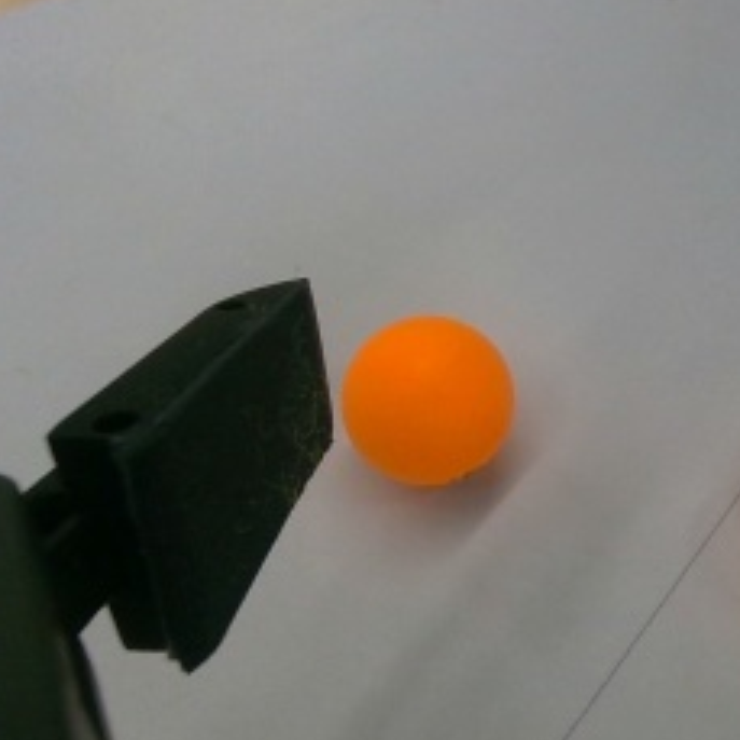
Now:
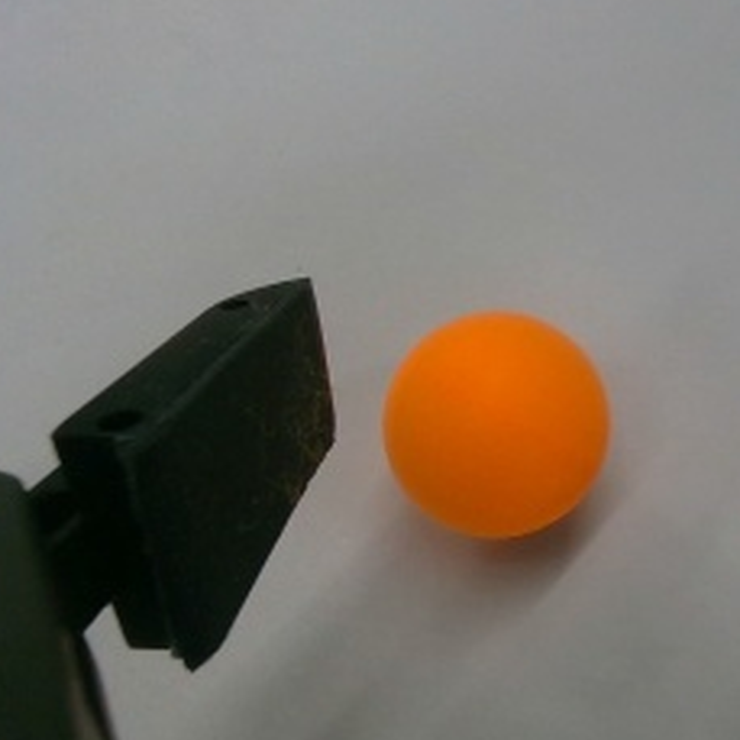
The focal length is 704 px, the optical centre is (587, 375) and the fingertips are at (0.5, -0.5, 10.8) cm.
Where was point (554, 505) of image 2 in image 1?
[473, 459]
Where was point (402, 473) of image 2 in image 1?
[353, 436]
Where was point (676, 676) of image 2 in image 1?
[576, 588]
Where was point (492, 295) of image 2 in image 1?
[432, 311]
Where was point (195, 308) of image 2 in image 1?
[191, 312]
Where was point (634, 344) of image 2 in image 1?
[544, 341]
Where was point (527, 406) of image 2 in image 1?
[448, 379]
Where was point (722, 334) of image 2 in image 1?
[615, 333]
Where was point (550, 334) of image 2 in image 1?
[472, 333]
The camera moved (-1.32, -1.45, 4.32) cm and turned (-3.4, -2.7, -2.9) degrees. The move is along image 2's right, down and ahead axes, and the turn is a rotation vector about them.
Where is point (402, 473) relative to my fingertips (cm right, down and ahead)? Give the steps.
Match in image 1: (353, 436)
Lens distortion: small
Corrected for the turn = (353, 436) rotated by (3.4, 2.7, 2.9) degrees = (388, 383)
Parallax in y = 383 - 473 = -90 px
Pixels from centre = 383 - 375 = 8 px
Depth = (focal length * move down - pixels from centre * move ahead) / parallax = (704 * (-1.45) - 8 * 4.32) / (-90) = (-1020.8 - 34.56) / (-90) = -1055.36 / (-90) = 11.7 cm
Right of the camera = (x - centre x) * depth / focal length = (402 - 587) * 11.7 / 704 = -3.1 cm
Down from the camera = (y - centre y) * depth / focal length = (473 - 375) * 11.7 / 704 = 1.6 cm
Offset = (right, down, depth) - fingertips = (-3.1, 1.6, 11.7) - (0.5, -0.5, 10.8) = (-3.6, 2.1, 0.9) cm
Between the fingers? no
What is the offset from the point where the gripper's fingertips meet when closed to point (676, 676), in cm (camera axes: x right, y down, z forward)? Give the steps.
Match in image 1: (576, 588)
Lens distortion: small
Corrected for the turn = (576, 588) rotated by (3.4, 2.7, 2.9) degrees = (600, 543)
Parallax in y = 543 - 676 = -133 px
Pixels from centre = 543 - 375 = 168 px
Depth = (focal length * move down - pixels from centre * move ahead) / parallax = (704 * (-1.45) - 168 * 4.32) / (-133) = (-1020.8 - 725.76) / (-133) = -1746.56 / (-133) = 13.1 cm
Right of the camera = (x - centre x) * depth / focal length = (676 - 587) * 13.1 / 704 = 1.7 cm
Down from the camera = (y - centre y) * depth / focal length = (676 - 375) * 13.1 / 704 = 5.6 cm
Offset = (right, down, depth) - fingertips = (1.7, 5.6, 13.1) - (0.5, -0.5, 10.8) = (1.2, 6.1, 2.3) cm
Between the fingers? no
